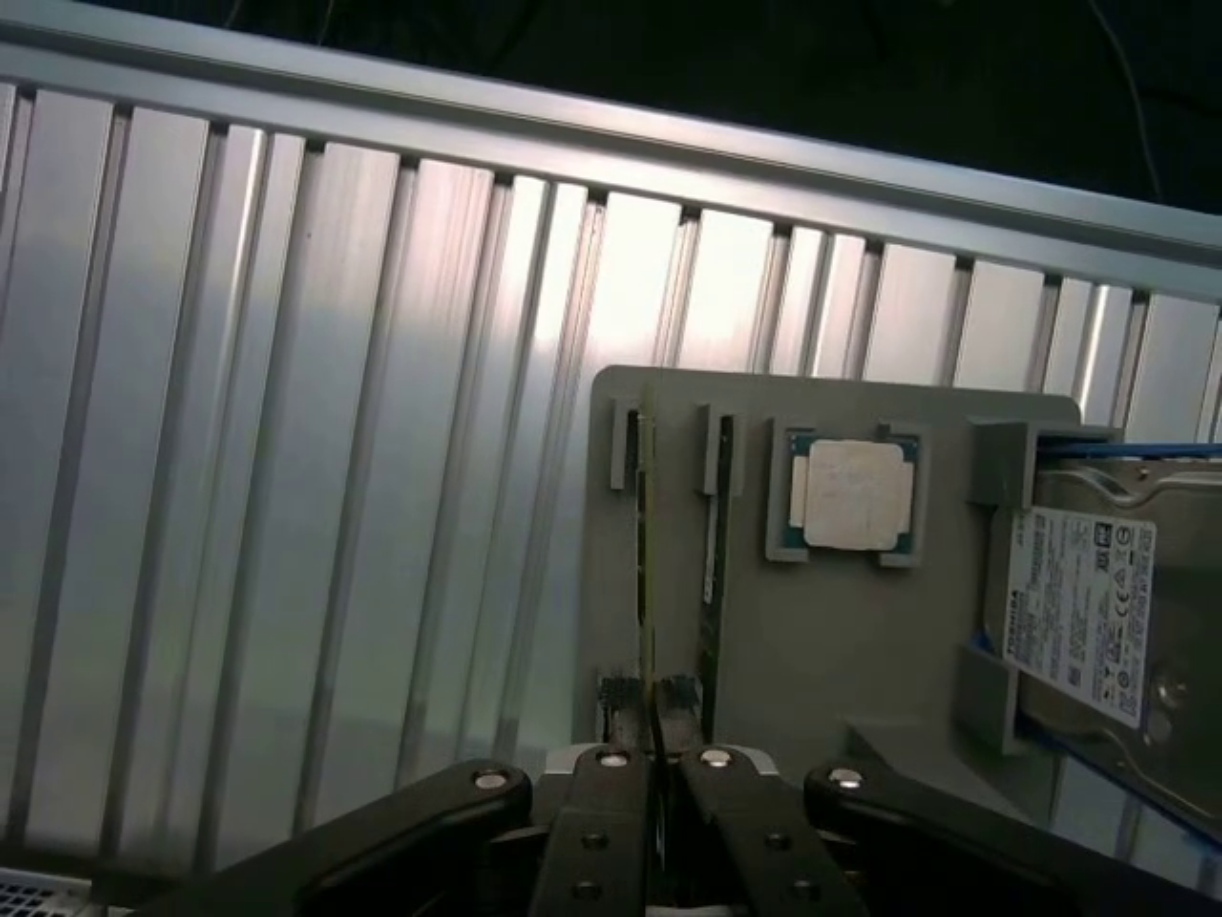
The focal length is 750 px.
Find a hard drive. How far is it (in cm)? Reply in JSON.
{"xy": [1104, 574], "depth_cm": 23.8}
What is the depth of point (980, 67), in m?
1.13
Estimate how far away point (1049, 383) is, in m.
0.32
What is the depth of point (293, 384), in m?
0.31
